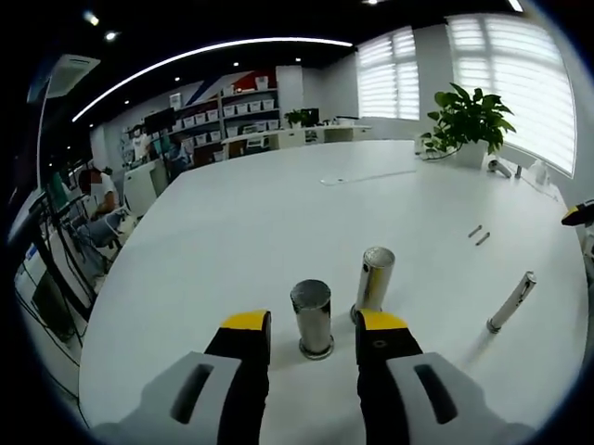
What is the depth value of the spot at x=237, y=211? 0.328 m.
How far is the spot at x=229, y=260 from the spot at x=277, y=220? 0.102 m.
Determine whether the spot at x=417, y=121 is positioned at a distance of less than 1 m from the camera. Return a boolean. False
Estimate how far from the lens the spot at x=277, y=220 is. 0.291 m.
